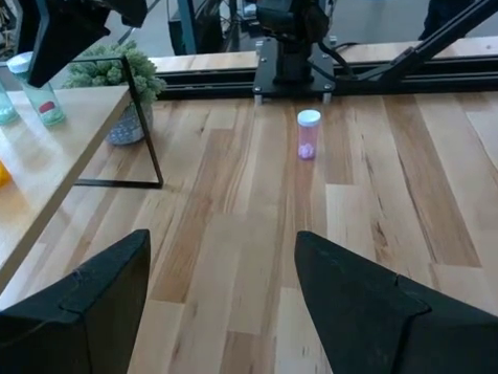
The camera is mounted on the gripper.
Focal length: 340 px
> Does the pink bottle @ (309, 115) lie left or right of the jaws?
right
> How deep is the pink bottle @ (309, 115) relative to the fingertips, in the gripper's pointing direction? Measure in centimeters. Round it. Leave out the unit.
32
